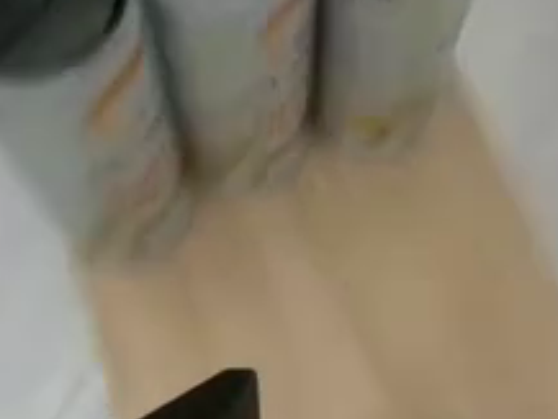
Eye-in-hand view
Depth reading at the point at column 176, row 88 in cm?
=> I'd estimate 30.1 cm.
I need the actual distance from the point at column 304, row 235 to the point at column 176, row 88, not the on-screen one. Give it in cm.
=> They're about 9.6 cm apart.
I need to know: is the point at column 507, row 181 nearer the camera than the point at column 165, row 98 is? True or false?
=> false
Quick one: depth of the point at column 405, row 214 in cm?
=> Somewhere near 36.9 cm.
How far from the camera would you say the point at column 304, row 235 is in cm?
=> 36.6 cm.
